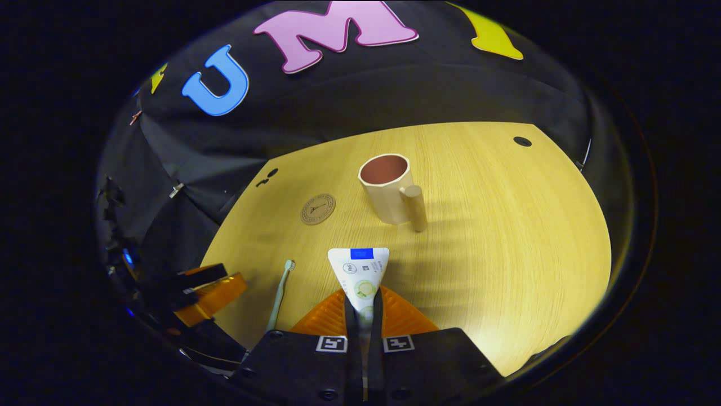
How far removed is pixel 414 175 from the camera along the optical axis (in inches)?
14.57

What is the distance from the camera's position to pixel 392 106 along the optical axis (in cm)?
44.4

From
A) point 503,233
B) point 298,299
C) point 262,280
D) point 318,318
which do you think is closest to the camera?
point 318,318

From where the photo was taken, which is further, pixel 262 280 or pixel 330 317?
pixel 262 280

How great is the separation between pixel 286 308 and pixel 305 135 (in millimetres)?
605

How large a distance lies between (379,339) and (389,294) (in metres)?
0.053

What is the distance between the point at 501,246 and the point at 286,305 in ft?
1.189

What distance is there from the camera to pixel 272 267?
1.092ft

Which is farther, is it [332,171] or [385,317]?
[332,171]

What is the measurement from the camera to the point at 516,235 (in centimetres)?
19.7

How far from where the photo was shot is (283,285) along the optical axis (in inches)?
11.34

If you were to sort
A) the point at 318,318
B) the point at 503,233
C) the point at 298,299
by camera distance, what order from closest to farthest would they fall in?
the point at 318,318 < the point at 503,233 < the point at 298,299

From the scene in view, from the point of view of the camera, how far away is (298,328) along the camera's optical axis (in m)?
0.072

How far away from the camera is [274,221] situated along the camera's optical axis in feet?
1.445

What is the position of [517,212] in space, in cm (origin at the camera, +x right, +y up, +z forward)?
(25.9, -0.9, 21.8)

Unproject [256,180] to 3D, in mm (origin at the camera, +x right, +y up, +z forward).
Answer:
(-471, 139, 706)

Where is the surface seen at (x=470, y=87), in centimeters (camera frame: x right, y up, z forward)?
(29.2, 36.9, 31.5)

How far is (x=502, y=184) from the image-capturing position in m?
0.266

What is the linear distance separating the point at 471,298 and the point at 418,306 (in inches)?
2.77

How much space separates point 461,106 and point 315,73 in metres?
0.419

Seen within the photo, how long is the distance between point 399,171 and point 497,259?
0.215m

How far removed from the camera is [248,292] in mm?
302
